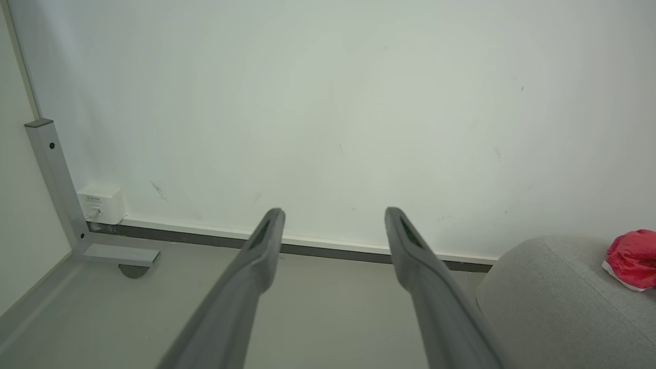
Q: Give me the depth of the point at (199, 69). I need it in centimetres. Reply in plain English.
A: Measured from the camera, the point at (199, 69) is 53.1 centimetres away.
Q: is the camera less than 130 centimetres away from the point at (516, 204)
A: Yes
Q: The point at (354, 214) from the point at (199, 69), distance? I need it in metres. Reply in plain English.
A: The vector from the point at (354, 214) to the point at (199, 69) has a length of 0.536 metres.
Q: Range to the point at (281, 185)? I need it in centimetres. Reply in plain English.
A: The camera sees the point at (281, 185) at a depth of 68.3 centimetres.
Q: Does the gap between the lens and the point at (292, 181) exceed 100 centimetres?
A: No
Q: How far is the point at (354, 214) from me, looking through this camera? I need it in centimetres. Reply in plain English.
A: From the lens, the point at (354, 214) is about 74.8 centimetres away.
